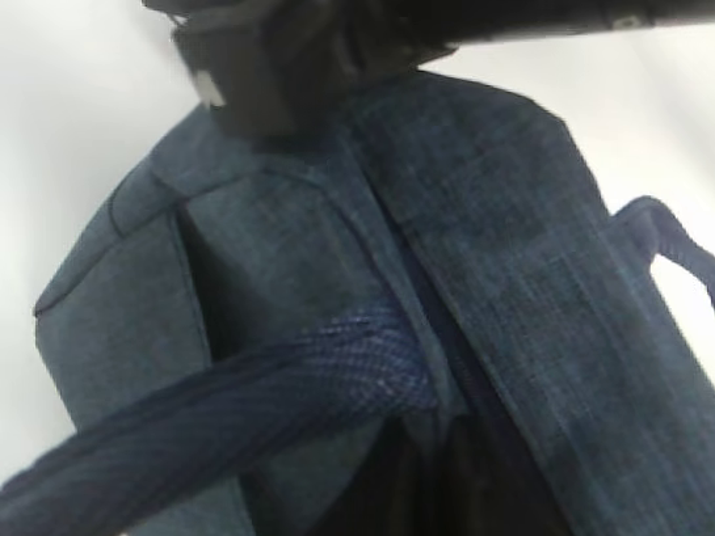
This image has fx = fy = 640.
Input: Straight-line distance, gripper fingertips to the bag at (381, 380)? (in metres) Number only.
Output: 0.020
